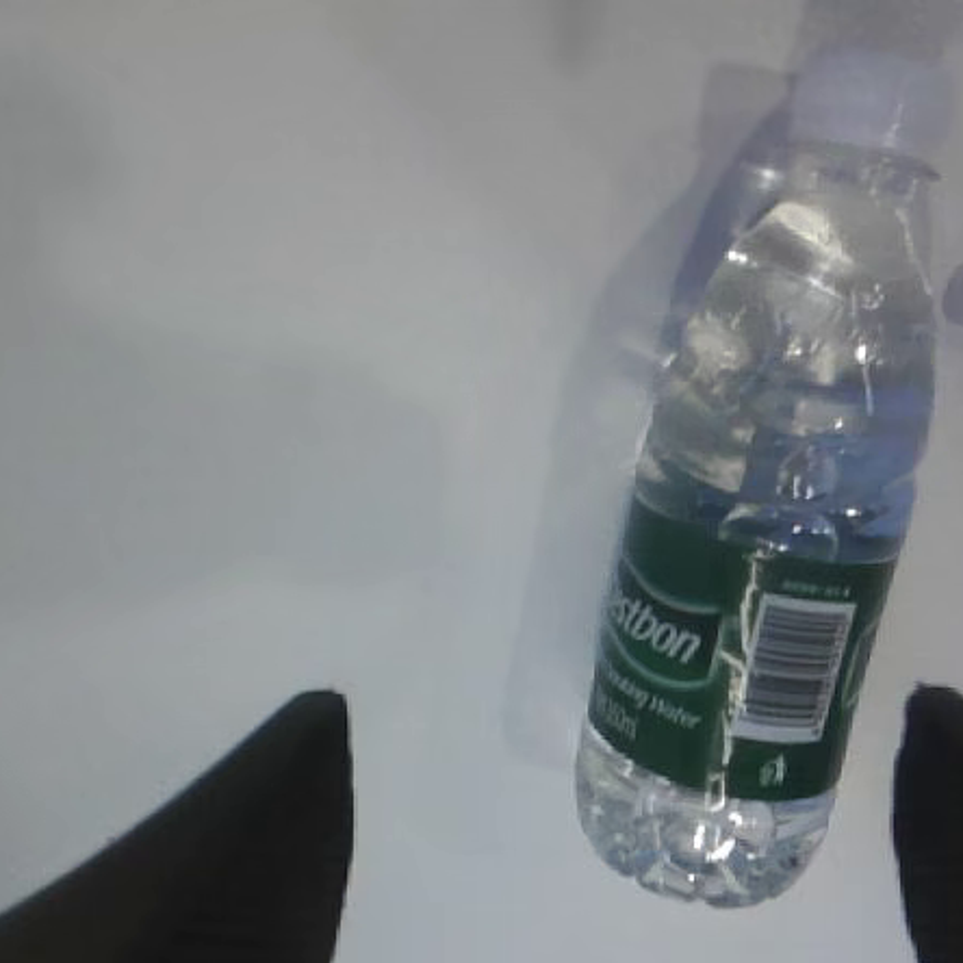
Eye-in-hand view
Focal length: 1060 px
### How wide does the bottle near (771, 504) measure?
~0.058 metres

